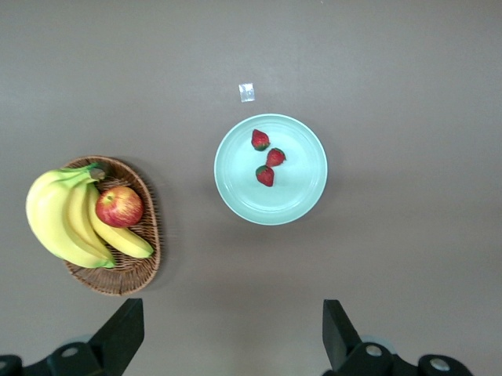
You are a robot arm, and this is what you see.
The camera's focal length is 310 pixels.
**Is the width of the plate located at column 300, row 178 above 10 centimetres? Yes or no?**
Yes.

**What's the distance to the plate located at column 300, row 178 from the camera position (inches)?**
Close to 21.6 inches.

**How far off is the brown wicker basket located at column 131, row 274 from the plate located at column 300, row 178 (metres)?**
Close to 0.387 metres.

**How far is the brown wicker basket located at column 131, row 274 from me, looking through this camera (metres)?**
The brown wicker basket located at column 131, row 274 sits about 0.610 metres away.

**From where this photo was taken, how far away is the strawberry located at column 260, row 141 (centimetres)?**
That's 52.2 centimetres.

